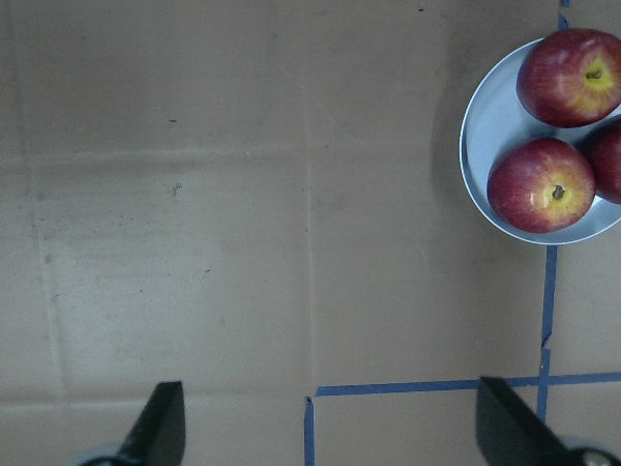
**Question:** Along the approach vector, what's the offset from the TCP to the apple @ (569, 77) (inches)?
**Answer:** 8.7 in more.

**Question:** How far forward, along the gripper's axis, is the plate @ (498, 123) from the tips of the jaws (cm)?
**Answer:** 28.7 cm from the fingertips.

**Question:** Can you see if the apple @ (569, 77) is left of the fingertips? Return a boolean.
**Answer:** false

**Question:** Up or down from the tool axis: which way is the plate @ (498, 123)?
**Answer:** For pointing at the plate @ (498, 123), the required vertical shift in the tool frame is up.

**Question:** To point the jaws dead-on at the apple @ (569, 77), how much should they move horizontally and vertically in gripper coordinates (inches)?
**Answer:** You'd move 7.8 in to the right and 5.7 in up.

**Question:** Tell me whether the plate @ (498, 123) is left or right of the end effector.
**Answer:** Right.

